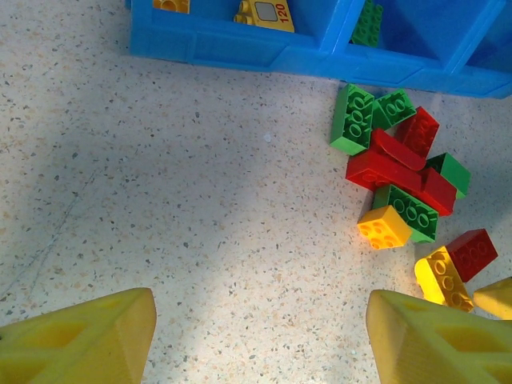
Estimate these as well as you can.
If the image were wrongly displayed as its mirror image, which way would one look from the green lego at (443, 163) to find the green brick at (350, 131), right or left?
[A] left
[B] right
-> B
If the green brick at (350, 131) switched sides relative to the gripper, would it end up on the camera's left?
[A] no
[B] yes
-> B
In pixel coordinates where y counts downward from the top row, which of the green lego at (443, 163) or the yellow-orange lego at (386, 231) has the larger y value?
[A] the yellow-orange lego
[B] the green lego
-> A
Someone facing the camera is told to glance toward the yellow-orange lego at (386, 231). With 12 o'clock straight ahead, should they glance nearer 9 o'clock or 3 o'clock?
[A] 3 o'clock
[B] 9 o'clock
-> B
